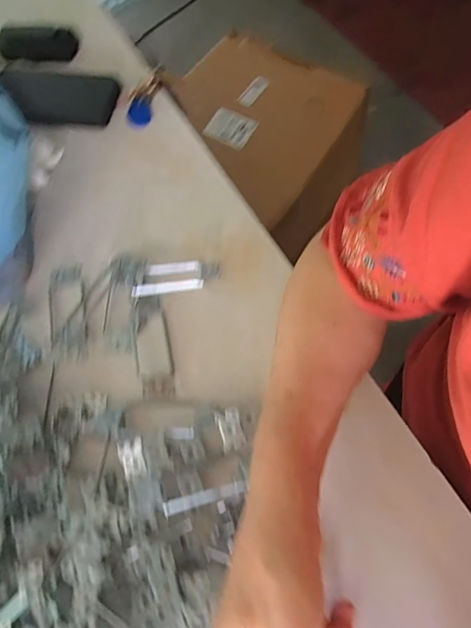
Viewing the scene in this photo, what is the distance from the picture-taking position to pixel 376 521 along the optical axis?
34.9cm

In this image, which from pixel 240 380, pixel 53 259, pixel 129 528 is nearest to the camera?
pixel 129 528

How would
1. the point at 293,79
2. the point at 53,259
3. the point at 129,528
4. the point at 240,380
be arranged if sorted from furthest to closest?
the point at 293,79 → the point at 53,259 → the point at 240,380 → the point at 129,528

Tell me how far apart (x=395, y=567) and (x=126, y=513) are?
22.9 cm

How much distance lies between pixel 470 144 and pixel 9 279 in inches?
16.68

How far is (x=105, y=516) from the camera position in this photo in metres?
0.33

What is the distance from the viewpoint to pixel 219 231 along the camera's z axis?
45.2cm

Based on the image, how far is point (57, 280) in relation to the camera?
0.45 m

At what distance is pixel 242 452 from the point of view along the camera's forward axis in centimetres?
36.0

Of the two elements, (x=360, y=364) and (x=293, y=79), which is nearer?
(x=360, y=364)

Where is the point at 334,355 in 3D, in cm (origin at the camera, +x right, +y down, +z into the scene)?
(7.6, 3.2, 31.0)

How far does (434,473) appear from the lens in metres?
0.35

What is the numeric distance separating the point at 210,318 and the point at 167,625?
0.828 ft

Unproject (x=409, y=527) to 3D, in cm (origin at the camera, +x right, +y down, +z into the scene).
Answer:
(14.9, 18.3, 34.4)

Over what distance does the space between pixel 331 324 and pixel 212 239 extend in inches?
7.47

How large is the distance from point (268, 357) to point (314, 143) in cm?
78.7

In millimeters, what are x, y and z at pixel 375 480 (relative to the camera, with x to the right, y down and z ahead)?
(123, 147, 355)

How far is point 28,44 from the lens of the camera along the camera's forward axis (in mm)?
550

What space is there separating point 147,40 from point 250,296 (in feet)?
5.44

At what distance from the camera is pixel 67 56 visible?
56.3 centimetres

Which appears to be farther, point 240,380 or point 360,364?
point 240,380

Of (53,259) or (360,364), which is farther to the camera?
(53,259)

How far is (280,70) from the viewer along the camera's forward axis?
0.96 metres
